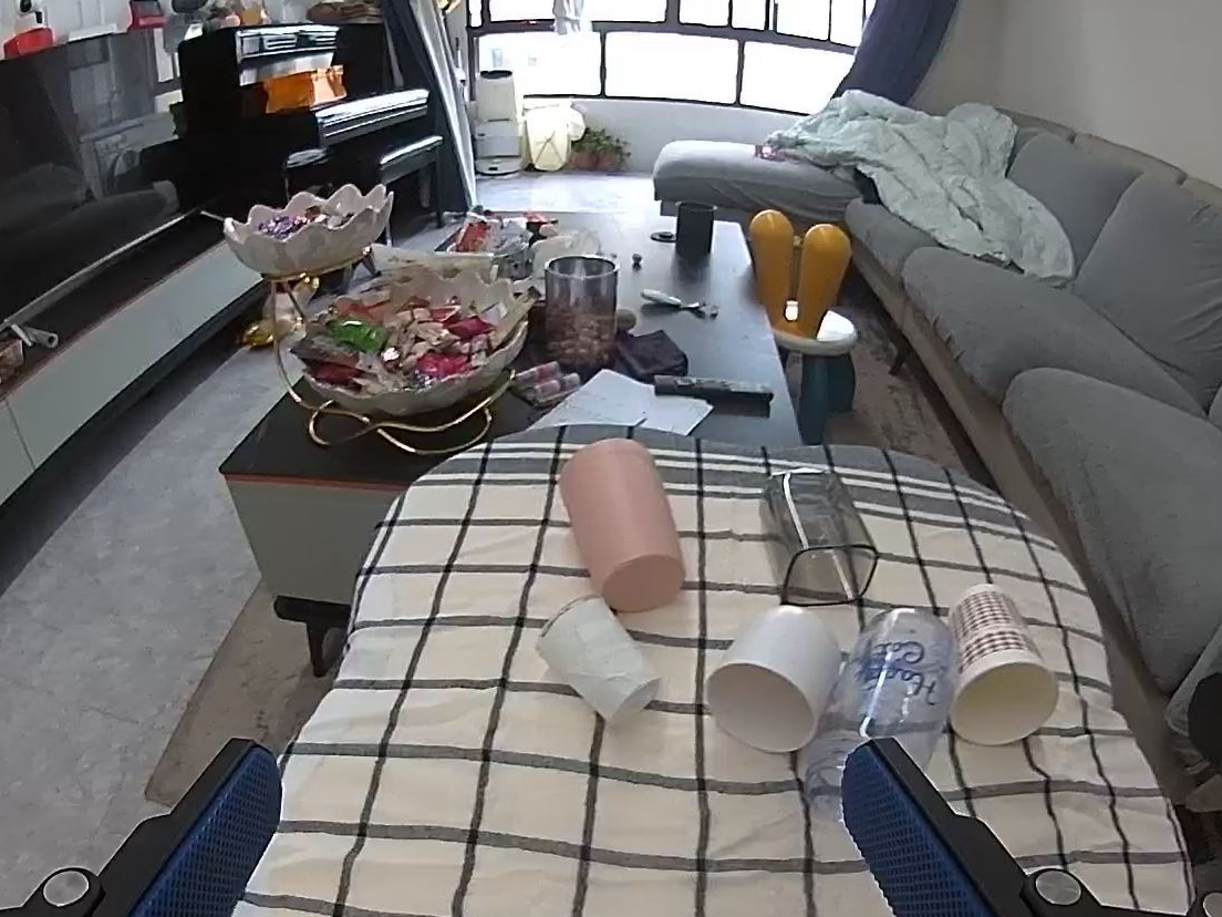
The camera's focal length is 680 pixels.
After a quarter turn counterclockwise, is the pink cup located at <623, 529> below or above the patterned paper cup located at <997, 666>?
below

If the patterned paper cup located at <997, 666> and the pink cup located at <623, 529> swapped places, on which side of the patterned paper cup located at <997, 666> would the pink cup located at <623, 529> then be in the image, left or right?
right

